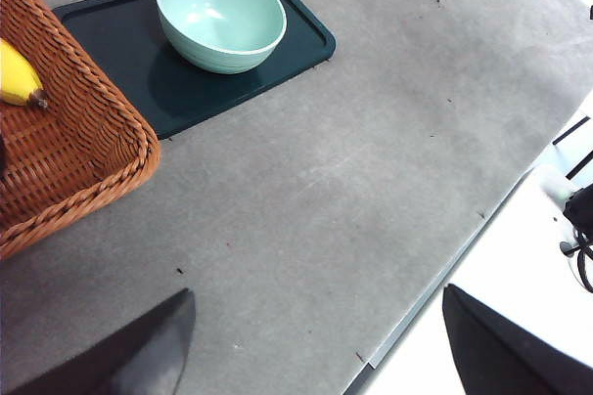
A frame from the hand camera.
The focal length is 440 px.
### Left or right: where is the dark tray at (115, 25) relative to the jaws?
Left

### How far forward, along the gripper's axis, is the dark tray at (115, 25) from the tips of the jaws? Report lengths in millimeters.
356 millimeters

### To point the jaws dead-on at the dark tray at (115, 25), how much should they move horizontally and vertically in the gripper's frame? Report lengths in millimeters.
Left by 199 millimeters, then up by 71 millimeters

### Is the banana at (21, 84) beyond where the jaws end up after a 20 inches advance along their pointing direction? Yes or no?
No

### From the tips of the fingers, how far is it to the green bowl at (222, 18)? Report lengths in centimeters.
42.7 centimeters

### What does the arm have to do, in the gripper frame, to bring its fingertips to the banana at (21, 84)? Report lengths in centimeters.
Left by 21.7 centimeters, then up by 3.1 centimeters, then forward by 22.3 centimeters

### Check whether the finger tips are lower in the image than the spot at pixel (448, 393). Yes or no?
No

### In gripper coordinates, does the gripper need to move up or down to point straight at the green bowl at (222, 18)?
Up

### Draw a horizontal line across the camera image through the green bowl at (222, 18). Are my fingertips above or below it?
Below

